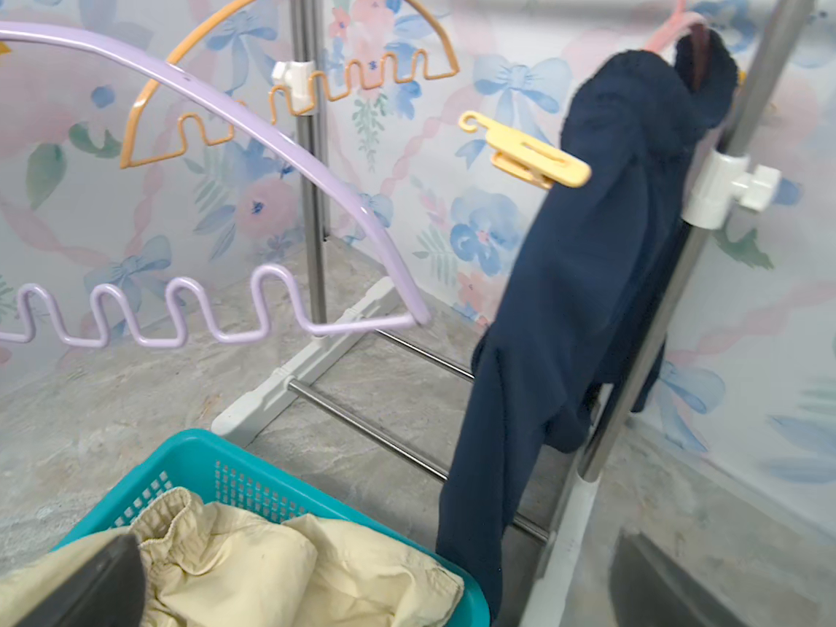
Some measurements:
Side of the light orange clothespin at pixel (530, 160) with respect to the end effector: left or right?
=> right
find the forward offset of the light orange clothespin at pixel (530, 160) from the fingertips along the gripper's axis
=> about 20 centimeters
